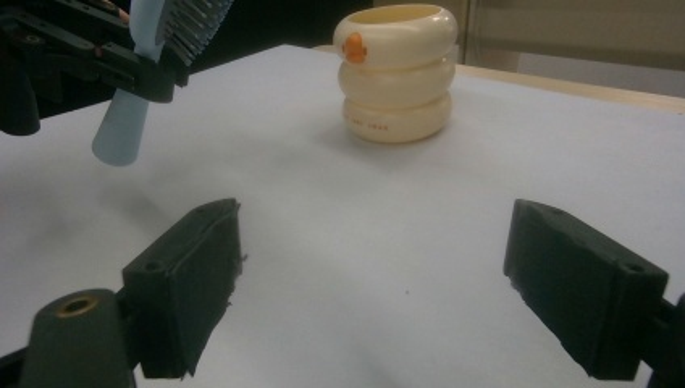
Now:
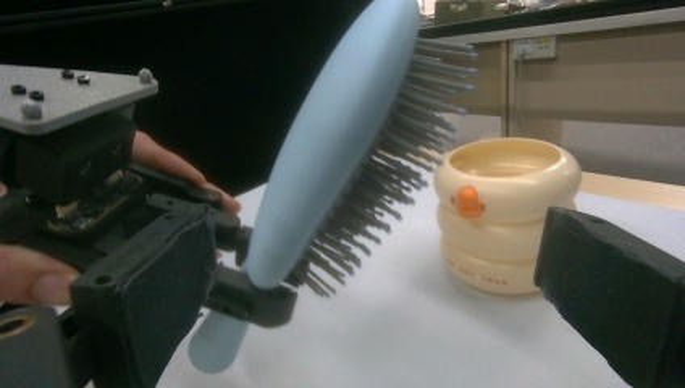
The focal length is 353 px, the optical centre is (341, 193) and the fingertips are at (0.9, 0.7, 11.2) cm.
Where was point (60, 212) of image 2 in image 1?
out of view
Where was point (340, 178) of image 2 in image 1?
out of view
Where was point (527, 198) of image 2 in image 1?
[406, 42]
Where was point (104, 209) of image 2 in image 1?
out of view
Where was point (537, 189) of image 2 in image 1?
[415, 35]
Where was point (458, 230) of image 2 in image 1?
[351, 84]
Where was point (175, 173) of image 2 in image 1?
out of view
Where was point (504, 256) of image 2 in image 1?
[388, 104]
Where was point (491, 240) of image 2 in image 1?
[377, 88]
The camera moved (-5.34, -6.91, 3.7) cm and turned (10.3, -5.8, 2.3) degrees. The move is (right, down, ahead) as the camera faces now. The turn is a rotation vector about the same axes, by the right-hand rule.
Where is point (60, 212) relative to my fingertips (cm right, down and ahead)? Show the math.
Match in image 1: out of view, so can't triangulate
Depth: about 14.7 cm
Right of the camera: about -11.9 cm
Down from the camera: about 0.8 cm
Offset = (right, down, depth) - fingertips = (-11.9, 0.8, 14.7) - (0.9, 0.7, 11.2) = (-12.8, 0.1, 3.5) cm
Would the fingertips close on that exact spot? no
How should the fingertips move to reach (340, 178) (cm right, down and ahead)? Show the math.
Match in image 1: out of view, so can't triangulate
Depth: about 11.0 cm
Right of the camera = (x - centre x) * depth / focal length = (340 - 341) * 11.0 / 353 = 0.0 cm
Down from the camera = (y - centre y) * depth / focal length = (178 - 193) * 11.0 / 353 = -0.5 cm
Offset = (right, down, depth) - fingertips = (0.0, -0.5, 11.0) - (0.9, 0.7, 11.2) = (-0.9, -1.2, -0.2) cm
Would the fingertips close on that exact spot? maybe
